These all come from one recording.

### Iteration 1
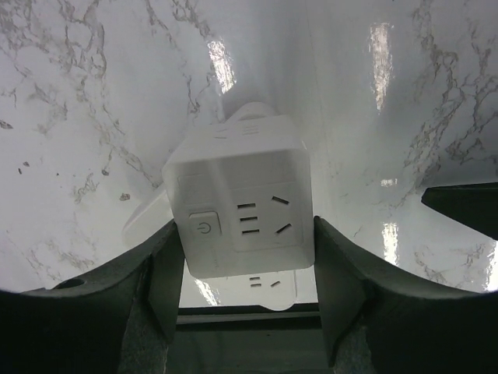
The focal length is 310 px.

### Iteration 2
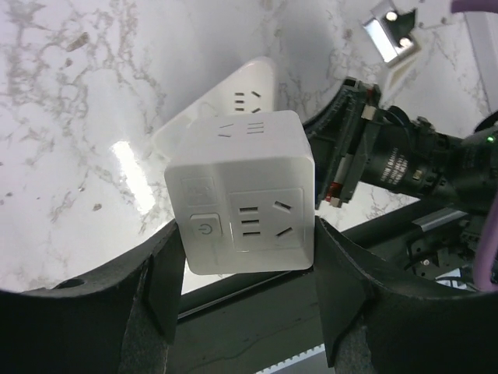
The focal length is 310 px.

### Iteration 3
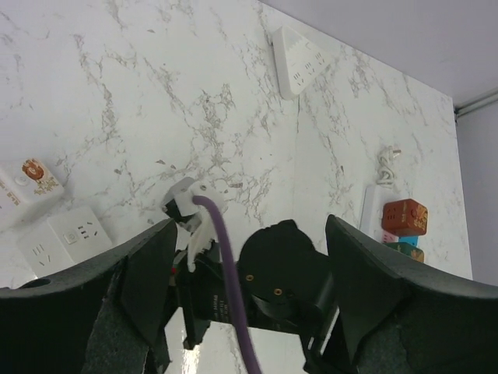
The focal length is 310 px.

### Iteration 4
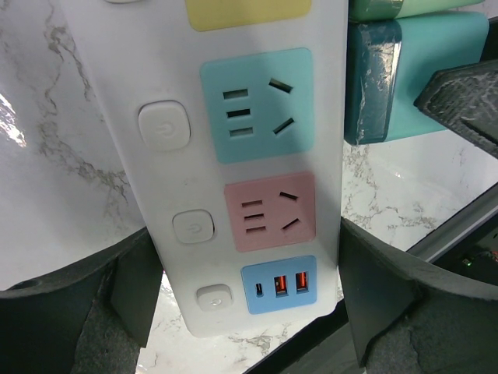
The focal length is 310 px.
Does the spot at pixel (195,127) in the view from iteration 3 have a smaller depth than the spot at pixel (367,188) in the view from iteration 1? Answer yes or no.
No
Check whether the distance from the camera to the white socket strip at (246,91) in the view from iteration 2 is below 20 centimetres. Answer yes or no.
No
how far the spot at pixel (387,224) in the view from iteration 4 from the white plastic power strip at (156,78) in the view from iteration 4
21.1 centimetres
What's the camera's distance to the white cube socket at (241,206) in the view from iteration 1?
12.5 centimetres
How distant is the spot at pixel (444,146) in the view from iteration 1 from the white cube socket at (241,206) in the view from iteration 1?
14.9 centimetres
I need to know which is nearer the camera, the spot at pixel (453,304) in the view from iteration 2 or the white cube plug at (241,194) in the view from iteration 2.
The spot at pixel (453,304) in the view from iteration 2
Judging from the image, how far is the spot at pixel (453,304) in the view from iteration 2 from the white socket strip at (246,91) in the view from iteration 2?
22.7 centimetres
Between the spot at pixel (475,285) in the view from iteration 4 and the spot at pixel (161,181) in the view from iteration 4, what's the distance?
9.5 centimetres
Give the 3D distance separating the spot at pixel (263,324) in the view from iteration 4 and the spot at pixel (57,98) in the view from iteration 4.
13.4 centimetres
